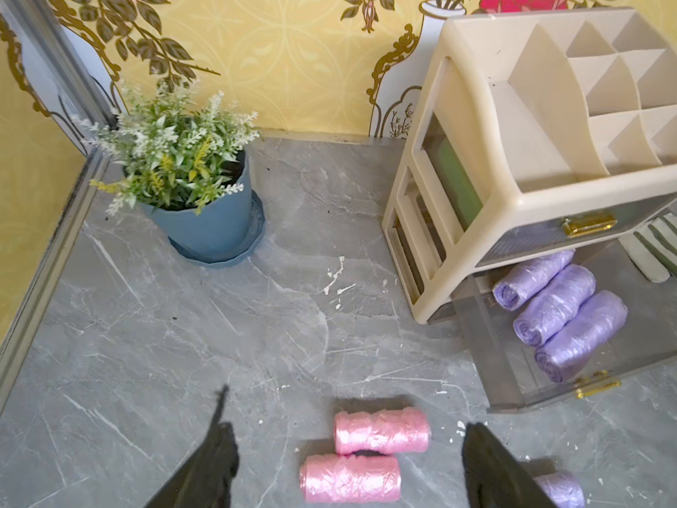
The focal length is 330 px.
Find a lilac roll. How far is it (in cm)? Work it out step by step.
Position in the image: (552, 309)
Edges: (521, 340), (589, 271)
Size in the image = √((589 - 521)² + (340 - 271)²) = 97 px
Actual size ≈ 10.5 cm
Depth = focal length · actual size / size in the image = 330 · 10.5 / 97 = 35.7 cm
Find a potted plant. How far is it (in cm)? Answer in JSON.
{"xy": [176, 145], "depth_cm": 32.4}
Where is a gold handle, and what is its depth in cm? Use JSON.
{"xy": [586, 224], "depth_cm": 27.8}
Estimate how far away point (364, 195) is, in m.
0.538
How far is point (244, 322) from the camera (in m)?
0.425
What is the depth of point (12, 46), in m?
0.422
